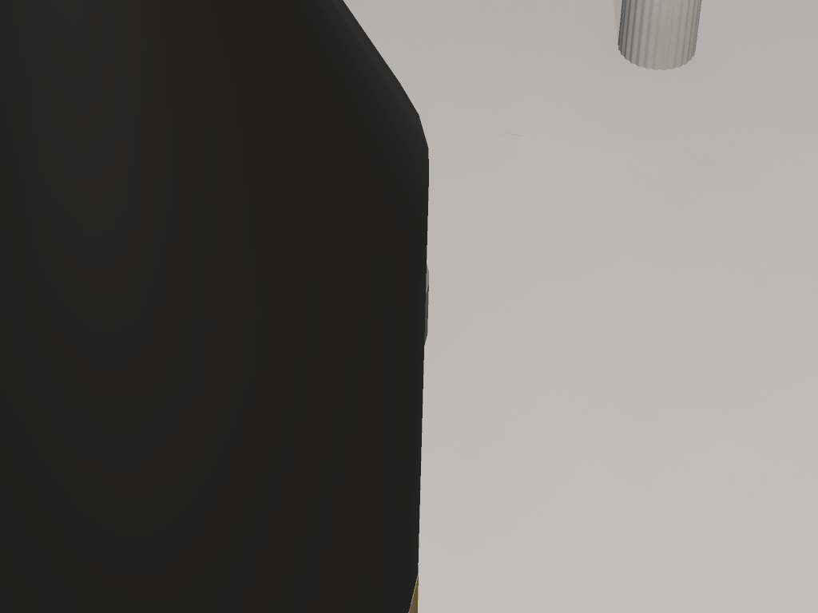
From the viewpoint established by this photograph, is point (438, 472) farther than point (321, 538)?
Yes

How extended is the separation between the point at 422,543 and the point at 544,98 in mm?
192

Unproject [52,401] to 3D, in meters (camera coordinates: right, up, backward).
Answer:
(-0.042, -0.011, -0.259)

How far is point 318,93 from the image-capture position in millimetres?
267

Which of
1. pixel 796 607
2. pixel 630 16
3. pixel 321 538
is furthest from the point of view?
pixel 630 16

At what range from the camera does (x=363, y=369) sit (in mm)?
280

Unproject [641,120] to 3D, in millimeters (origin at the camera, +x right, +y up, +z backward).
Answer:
(73, 58, -683)

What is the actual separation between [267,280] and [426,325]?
34.1 cm

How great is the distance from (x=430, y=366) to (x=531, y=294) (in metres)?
0.04

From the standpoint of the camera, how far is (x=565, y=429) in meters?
0.58

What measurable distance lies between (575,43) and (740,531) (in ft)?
0.70

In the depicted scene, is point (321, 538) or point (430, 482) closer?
point (321, 538)

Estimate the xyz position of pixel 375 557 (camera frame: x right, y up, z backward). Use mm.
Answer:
(-5, -35, -309)

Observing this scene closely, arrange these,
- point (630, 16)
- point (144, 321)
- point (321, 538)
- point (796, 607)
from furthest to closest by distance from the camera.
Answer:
1. point (630, 16)
2. point (796, 607)
3. point (321, 538)
4. point (144, 321)

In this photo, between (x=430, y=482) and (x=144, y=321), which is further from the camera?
(x=430, y=482)

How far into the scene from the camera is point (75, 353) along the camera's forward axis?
10.11 inches

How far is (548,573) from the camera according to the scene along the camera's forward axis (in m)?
0.54

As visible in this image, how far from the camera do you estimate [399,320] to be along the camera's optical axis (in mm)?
285

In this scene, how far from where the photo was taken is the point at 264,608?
0.29 m

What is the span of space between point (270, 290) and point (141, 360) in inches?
0.69

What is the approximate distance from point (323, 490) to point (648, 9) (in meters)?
0.43

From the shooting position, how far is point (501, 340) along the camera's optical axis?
60.7 cm

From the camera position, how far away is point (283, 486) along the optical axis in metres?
0.28
